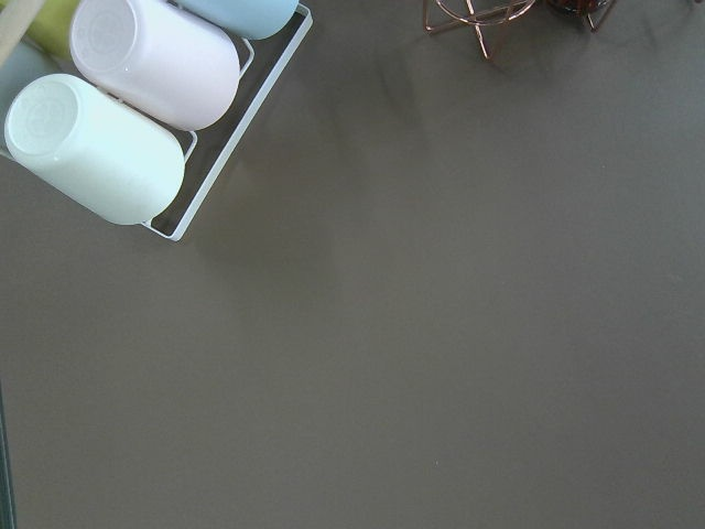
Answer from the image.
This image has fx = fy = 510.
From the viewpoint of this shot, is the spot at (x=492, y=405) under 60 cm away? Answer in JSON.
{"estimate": true}
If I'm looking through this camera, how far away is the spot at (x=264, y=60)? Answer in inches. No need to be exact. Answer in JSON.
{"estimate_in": 18}
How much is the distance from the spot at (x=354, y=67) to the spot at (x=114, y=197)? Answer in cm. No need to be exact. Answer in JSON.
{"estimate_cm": 23}
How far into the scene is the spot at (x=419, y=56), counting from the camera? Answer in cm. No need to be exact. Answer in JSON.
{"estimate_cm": 44}
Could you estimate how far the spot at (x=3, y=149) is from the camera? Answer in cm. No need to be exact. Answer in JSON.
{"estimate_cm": 32}
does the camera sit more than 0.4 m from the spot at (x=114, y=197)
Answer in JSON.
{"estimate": false}
